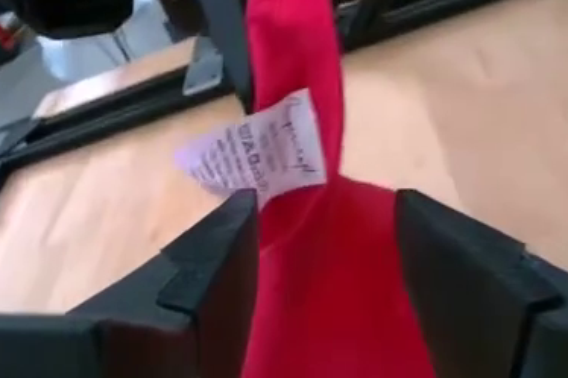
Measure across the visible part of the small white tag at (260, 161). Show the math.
Actual span ≈ 2.0 cm
Edge pixels: (241, 121), (277, 195)
Apparent span = √((277 - 241)² + (195 - 121)²) = 82 px
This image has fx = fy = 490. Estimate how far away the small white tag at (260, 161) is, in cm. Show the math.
Depth = focal length × actual span / apparent span = 490 × 2.0 / 82 = 12.0 cm
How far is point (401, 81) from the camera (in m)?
0.50
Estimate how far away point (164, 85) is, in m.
0.65
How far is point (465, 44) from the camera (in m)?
0.50
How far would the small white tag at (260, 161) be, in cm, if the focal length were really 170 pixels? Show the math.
Depth = focal length × actual span / apparent span = 170 × 2.0 / 82 = 4.1 cm
